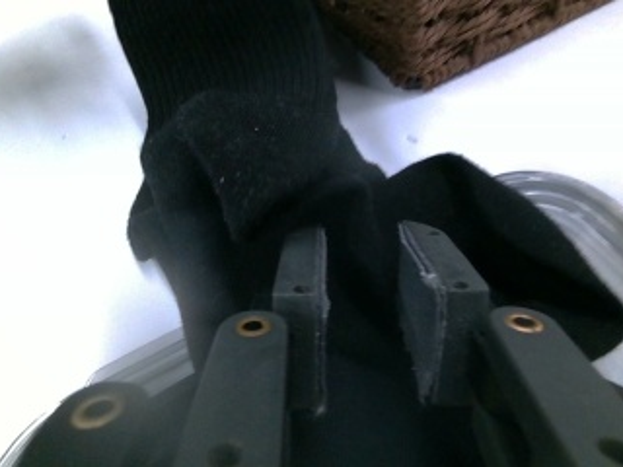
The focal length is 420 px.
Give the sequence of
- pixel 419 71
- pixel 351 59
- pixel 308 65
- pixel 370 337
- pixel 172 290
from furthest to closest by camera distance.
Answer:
pixel 351 59 > pixel 419 71 > pixel 172 290 > pixel 308 65 > pixel 370 337

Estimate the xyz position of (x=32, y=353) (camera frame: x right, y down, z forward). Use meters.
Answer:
(-0.089, 0.038, 0.137)

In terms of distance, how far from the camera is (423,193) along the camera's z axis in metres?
0.116

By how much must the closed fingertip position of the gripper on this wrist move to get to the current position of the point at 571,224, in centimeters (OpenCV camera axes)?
(7.0, -0.9, 1.9)

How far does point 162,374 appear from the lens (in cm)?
11.4

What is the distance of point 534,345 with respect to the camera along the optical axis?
6.0 centimetres

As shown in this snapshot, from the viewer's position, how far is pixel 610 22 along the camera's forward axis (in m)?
0.182

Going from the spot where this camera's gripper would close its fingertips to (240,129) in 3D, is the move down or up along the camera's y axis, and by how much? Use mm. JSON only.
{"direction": "up", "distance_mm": 31}

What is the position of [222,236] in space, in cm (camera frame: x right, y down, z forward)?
(-2.1, 0.1, 10.4)

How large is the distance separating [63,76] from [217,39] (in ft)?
0.473

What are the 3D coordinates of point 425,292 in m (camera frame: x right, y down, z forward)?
(0.021, 0.011, 0.076)

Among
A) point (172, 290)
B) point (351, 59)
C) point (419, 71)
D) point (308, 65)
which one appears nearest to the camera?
point (308, 65)

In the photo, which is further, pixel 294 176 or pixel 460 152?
pixel 460 152

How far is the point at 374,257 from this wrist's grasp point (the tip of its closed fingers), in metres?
0.013

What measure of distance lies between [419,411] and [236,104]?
0.274ft

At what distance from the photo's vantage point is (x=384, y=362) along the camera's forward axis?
0.093m

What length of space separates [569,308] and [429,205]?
0.042 m

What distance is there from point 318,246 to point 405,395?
3.6 cm

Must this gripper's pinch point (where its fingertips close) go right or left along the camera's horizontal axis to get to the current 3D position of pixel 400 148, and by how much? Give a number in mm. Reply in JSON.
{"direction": "right", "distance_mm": 22}

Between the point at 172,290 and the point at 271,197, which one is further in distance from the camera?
the point at 172,290

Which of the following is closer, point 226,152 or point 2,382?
point 226,152

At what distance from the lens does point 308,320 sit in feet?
0.233

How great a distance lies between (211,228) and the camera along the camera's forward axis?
10.6 cm

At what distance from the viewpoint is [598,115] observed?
15.5cm

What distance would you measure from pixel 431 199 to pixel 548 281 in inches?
1.43

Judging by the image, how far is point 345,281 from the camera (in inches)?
3.92
